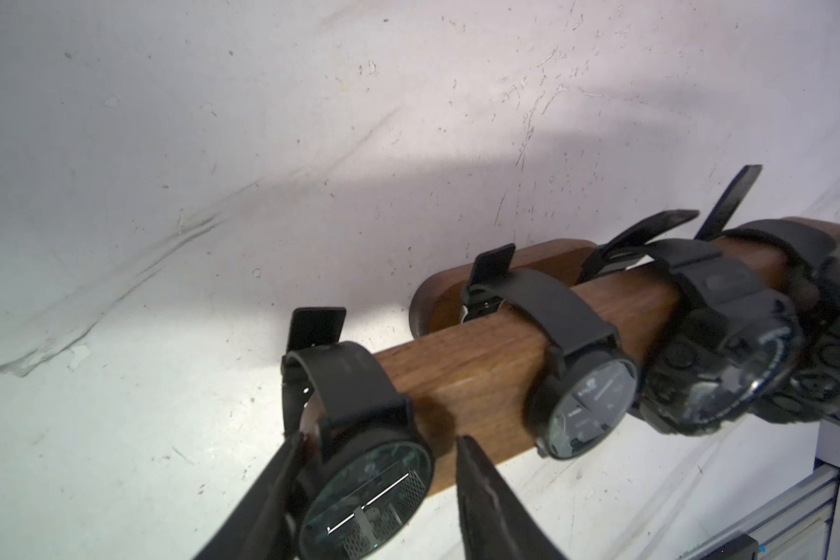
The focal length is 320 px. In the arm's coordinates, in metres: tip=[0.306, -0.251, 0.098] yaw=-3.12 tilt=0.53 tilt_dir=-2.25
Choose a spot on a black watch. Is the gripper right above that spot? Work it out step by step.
Black watch: pixel (726, 348)
Going straight down, the gripper lands at: (332, 366)
Offset right in the image ≈ 0.119 m
Offset up in the image ≈ 0.024 m
Image right, in the arm's axes = (cos(yaw), sin(yaw)) = (cos(-3.12), sin(-3.12)) = (-1.000, -0.022)
Image up, in the arm's axes = (-sin(yaw), cos(yaw)) = (0.022, -1.000)
Move = offset right × image right + offset up × image up = 0.119 × (-1.000, -0.022) + 0.024 × (0.022, -1.000) = (-0.118, -0.027) m
Target = tip + move = (0.306, -0.251) + (-0.118, -0.027) = (0.188, -0.278) m
Length of the move = √((-0.118)² + (-0.027)²) = 0.121 m
Lined up (within 0.02 m)? 0.121 ≥ 0.02, so no
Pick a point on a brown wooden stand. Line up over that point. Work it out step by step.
Brown wooden stand: pixel (465, 372)
Going straight down, the gripper lands at: (332, 366)
Offset right in the image ≈ 0.020 m
Offset up in the image ≈ 0.025 m
Image right, in the arm's axes = (cos(yaw), sin(yaw)) = (cos(-3.12), sin(-3.12)) = (-1.000, -0.022)
Image up, in the arm's axes = (-sin(yaw), cos(yaw)) = (0.022, -1.000)
Move = offset right × image right + offset up × image up = 0.020 × (-1.000, -0.022) + 0.025 × (0.022, -1.000) = (-0.019, -0.025) m
Target = tip + move = (0.306, -0.251) + (-0.019, -0.025) = (0.287, -0.276) m
Length of the move = √((-0.019)² + (-0.025)²) = 0.031 m
Already lined up (within 0.02 m)? 0.031 ≥ 0.02, so no
